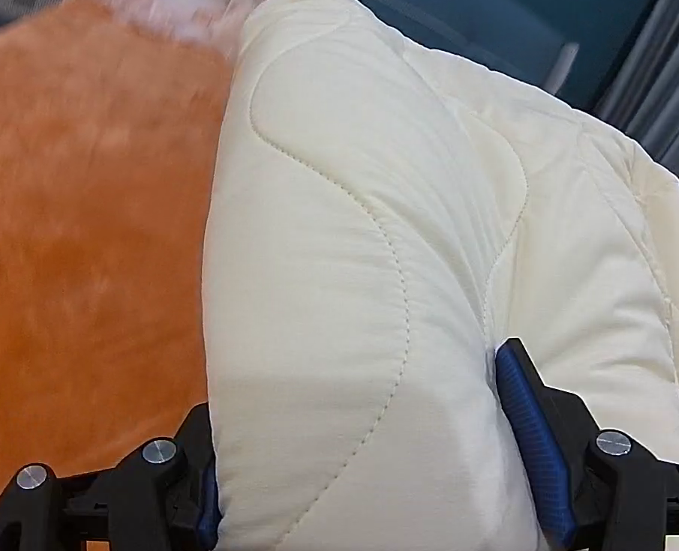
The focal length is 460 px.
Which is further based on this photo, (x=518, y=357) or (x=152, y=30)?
(x=152, y=30)

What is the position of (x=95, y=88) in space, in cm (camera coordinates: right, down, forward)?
(-42.7, -30.7, 67.2)

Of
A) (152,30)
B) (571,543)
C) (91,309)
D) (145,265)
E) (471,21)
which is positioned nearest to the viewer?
(571,543)

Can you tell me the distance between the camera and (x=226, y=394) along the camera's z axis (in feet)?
0.289

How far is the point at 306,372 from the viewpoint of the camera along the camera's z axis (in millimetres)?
88

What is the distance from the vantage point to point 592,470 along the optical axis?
69 mm

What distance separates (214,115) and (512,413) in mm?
830

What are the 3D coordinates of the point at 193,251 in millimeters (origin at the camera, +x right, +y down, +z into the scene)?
(-166, -25, 510)

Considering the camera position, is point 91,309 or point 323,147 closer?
point 323,147

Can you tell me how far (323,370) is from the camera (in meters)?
0.089

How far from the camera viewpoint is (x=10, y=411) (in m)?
0.266

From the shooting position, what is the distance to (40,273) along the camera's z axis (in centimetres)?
37.1

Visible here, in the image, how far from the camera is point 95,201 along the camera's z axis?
1.590ft

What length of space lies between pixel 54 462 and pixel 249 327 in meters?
0.275

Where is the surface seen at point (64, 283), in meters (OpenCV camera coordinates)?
(-0.258, 0.012, 0.381)

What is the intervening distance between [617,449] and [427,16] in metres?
1.857

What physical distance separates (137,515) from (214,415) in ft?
0.095

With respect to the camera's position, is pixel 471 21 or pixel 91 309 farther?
pixel 471 21

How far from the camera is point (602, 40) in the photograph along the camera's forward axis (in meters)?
1.795

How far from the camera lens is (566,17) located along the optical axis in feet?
5.576

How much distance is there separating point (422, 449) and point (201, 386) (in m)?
0.334

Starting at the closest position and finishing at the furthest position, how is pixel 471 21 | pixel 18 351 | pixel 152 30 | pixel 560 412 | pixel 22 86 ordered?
pixel 560 412
pixel 18 351
pixel 22 86
pixel 152 30
pixel 471 21
